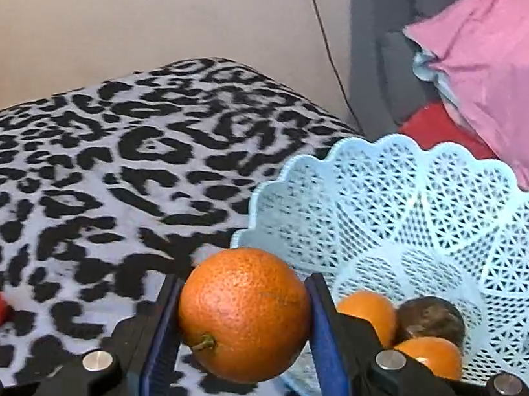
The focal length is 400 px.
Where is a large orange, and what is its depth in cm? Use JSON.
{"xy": [246, 318], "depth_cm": 9.5}
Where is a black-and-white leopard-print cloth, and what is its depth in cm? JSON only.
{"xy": [66, 201], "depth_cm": 31.3}
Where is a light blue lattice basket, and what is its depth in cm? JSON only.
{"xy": [393, 219], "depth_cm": 27.3}
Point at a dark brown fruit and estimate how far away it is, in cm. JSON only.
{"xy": [429, 315], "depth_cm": 18.8}
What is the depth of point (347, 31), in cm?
135.7
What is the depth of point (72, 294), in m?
0.239
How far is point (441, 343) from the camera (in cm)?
16.1
